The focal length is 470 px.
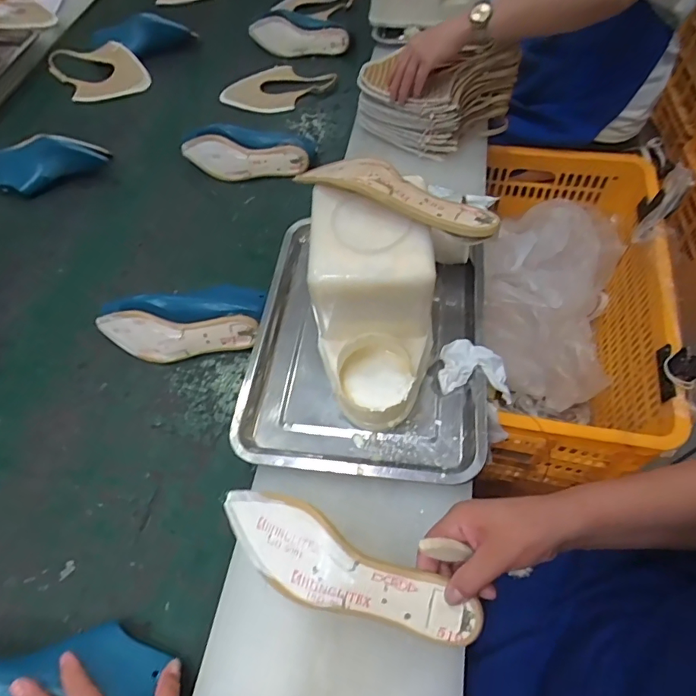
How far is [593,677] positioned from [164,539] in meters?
0.461

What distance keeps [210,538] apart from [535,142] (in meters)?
0.922

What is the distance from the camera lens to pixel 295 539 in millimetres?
417

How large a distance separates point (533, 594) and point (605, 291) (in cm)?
75.3

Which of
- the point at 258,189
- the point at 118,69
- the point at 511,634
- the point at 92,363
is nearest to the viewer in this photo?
the point at 511,634

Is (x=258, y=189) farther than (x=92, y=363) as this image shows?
Yes

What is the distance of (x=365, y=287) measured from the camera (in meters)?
0.477

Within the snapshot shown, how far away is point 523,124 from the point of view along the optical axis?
939 millimetres

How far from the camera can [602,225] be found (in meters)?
1.012

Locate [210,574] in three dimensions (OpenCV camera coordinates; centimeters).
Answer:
(-15.7, 25.9, 53.7)

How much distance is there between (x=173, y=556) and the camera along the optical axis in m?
0.554

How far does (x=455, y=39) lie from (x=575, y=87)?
28.7 cm

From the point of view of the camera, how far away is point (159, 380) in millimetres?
679

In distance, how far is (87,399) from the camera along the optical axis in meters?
0.679

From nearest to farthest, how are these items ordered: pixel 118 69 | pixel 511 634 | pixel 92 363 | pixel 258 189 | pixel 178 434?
pixel 511 634, pixel 178 434, pixel 92 363, pixel 258 189, pixel 118 69

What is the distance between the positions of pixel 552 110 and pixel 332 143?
1.432 ft

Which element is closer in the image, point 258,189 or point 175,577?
point 175,577

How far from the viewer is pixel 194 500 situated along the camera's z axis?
58.7cm

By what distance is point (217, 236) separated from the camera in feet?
2.748

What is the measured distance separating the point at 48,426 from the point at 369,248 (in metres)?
0.522

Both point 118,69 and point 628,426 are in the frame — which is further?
point 118,69

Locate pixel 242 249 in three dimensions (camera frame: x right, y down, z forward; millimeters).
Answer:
(-187, -173, 828)

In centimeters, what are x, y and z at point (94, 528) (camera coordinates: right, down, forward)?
(-31.1, 22.1, 57.7)
